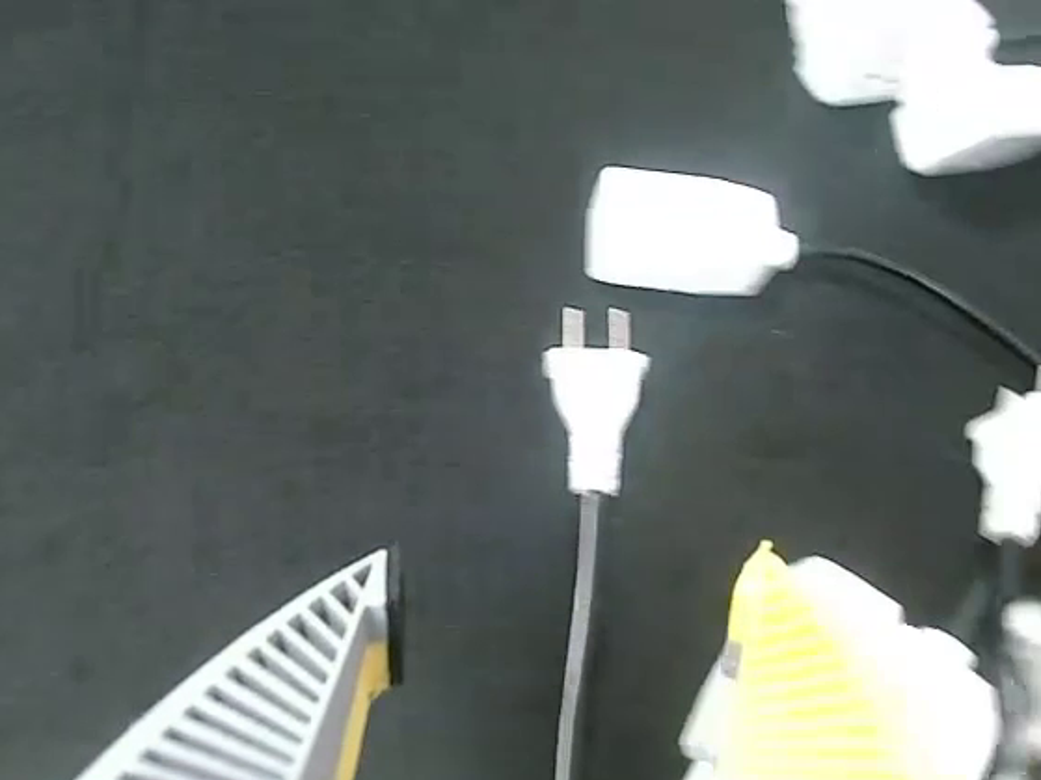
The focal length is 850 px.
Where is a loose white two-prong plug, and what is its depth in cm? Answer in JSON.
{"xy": [594, 395], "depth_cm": 22.3}
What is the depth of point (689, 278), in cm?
24.4
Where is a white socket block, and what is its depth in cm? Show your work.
Pixel: (684, 228)
Edge pixels: (585, 222), (799, 247)
Size in the image = sqrt((799 - 585)^2 + (247 - 222)^2) = 215 px
True size: about 6.2 cm
Distance from the camera = focal length * true size / size in the image = 850 * 6.2 / 215 = 24.5 cm
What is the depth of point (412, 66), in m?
0.287
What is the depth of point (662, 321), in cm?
24.4
